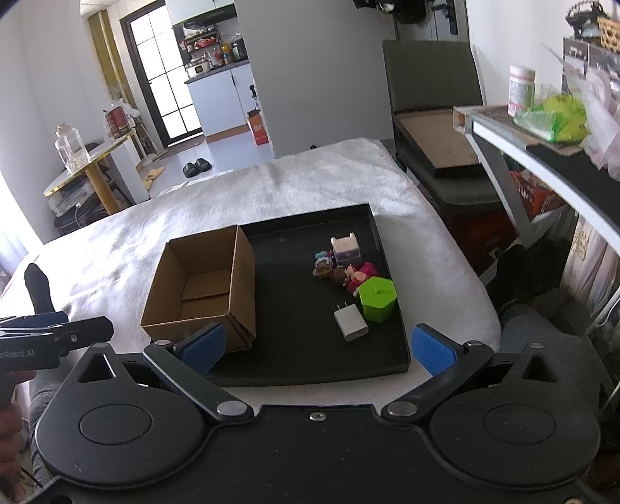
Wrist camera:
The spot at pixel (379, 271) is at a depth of 19.5 inches.
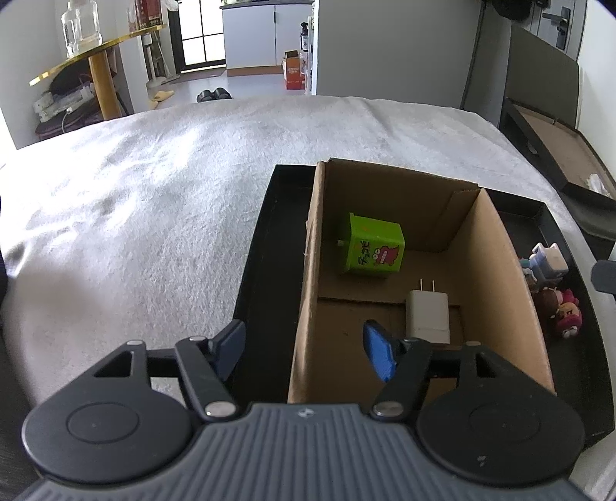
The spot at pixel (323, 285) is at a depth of 10.1 inches.
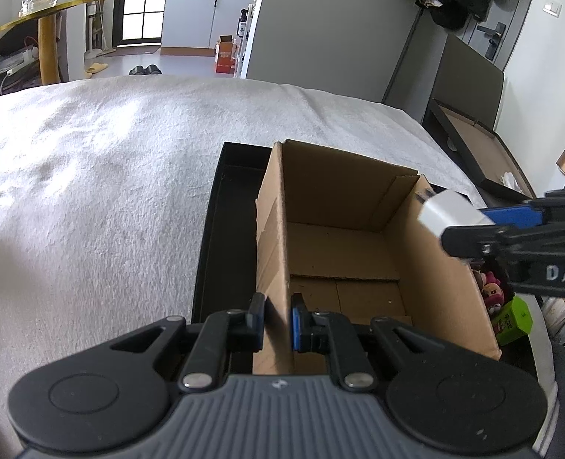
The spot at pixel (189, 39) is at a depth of 82.1 inches.
